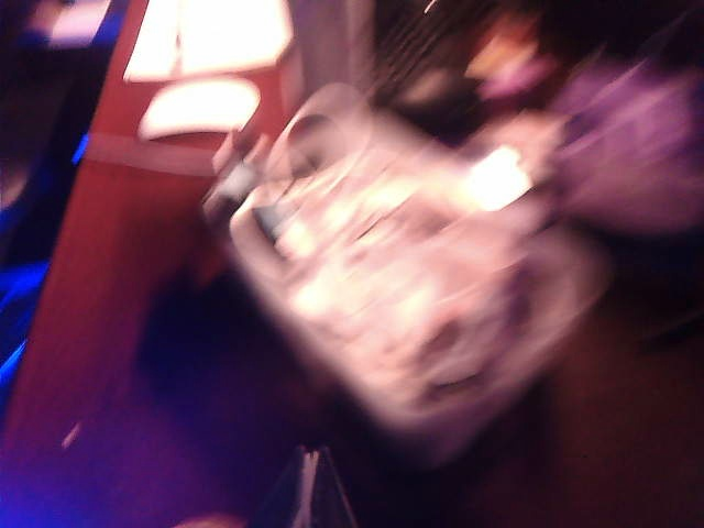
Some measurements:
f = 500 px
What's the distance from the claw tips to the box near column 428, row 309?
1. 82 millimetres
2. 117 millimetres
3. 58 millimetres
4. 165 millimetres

4. 165 millimetres

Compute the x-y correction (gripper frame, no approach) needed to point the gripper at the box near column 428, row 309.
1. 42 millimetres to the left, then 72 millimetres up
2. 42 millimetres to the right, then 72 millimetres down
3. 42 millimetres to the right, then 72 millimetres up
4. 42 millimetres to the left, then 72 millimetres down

2. 42 millimetres to the right, then 72 millimetres down

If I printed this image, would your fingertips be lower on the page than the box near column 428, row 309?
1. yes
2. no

1. yes

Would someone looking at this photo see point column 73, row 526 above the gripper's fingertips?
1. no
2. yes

1. no

